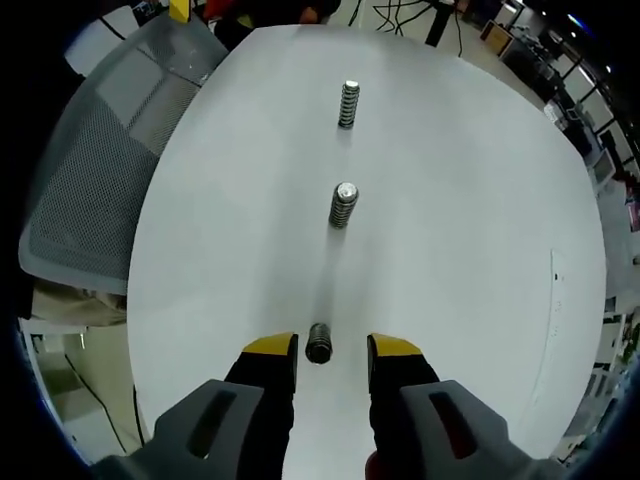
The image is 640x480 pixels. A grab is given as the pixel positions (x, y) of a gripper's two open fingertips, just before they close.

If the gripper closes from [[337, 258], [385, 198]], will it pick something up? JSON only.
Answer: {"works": false, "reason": "slips"}

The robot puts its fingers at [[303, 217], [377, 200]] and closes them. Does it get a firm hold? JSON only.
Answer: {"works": true}

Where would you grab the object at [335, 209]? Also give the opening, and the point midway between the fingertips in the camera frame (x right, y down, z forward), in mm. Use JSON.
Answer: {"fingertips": [[337, 249], [346, 175]], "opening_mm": 58, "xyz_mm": [10, -25, 151]}

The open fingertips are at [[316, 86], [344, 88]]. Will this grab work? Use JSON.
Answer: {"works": false, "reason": "misses"}

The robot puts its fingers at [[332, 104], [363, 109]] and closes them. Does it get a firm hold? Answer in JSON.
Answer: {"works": true}

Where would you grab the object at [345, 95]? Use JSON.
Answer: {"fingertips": [[335, 94], [361, 121]]}

